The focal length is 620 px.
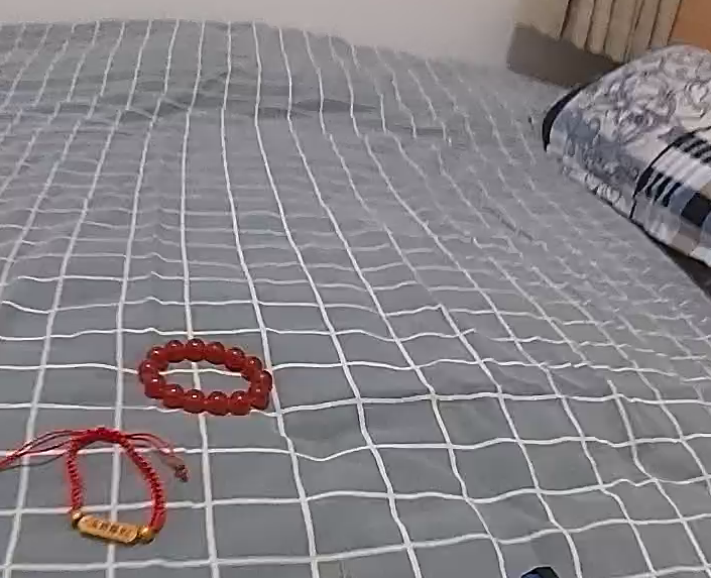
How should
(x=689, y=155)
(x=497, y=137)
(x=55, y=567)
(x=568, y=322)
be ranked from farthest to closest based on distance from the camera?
(x=497, y=137) > (x=689, y=155) > (x=568, y=322) > (x=55, y=567)

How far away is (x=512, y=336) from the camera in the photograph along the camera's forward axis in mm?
482

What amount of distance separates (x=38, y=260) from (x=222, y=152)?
348 mm

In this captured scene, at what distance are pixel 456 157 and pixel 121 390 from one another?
2.236 ft

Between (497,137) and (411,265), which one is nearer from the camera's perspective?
(411,265)

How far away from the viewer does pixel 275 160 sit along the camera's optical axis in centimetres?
77.1

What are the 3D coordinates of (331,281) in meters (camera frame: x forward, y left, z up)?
(0.516, 0.020, 0.006)

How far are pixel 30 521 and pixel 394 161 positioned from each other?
0.68m

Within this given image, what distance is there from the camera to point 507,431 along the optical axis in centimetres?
38.8

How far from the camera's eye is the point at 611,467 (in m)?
0.38

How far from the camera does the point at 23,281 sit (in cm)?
43.1

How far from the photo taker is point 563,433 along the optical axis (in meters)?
0.40

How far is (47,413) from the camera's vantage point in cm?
32.0

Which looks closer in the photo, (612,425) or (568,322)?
(612,425)

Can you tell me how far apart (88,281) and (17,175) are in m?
0.28

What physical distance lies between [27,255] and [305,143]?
0.46m

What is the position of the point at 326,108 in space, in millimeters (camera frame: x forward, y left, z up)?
(957, 39, 286)

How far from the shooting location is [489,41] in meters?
1.30

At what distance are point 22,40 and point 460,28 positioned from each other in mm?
882

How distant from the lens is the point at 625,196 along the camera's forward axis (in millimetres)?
847

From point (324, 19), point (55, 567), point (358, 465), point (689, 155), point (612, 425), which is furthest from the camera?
point (324, 19)

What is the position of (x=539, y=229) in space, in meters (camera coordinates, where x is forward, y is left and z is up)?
(0.744, -0.225, 0.078)

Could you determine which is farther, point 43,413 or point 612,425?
point 612,425
